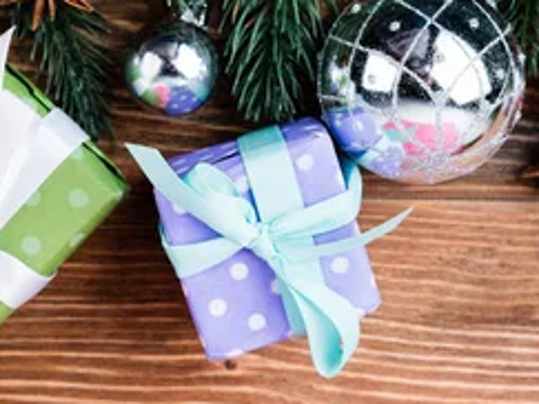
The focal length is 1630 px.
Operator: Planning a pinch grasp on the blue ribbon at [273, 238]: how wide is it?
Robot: 7.1 cm
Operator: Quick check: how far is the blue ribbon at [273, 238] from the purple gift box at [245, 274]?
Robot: 1.8 cm
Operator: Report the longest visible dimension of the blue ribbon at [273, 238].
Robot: 10.3 cm
